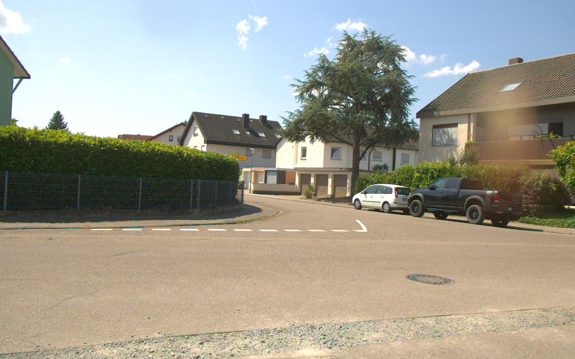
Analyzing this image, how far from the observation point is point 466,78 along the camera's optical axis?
4180 centimetres

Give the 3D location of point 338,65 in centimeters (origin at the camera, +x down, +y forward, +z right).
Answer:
(-851, 4005, 394)

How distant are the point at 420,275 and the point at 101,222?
1004cm

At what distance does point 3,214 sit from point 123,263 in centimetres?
858

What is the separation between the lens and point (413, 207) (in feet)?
87.2

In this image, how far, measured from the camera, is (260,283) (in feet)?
24.0

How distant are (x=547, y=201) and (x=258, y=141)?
5691 cm

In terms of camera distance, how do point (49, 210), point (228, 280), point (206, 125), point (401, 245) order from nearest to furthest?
point (228, 280), point (401, 245), point (49, 210), point (206, 125)

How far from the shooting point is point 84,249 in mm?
9190

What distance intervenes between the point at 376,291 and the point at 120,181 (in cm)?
1233

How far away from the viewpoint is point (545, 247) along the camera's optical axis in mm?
12825

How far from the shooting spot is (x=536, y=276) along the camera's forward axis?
893cm

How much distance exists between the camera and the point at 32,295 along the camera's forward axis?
595 centimetres

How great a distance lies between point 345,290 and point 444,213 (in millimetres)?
21419

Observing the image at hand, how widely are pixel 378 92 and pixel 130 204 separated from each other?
2373 centimetres

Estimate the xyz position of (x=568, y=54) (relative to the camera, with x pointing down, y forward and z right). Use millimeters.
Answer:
(-8273, 35398, 19431)

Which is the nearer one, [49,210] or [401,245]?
[401,245]

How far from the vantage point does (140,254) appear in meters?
8.75

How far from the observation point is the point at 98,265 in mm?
7714

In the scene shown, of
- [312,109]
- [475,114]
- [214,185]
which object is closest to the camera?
[214,185]

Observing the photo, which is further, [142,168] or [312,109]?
[312,109]

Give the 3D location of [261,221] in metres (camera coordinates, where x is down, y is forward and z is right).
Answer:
(1.46, 18.91, -0.97)

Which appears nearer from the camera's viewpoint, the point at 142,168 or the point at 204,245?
the point at 204,245
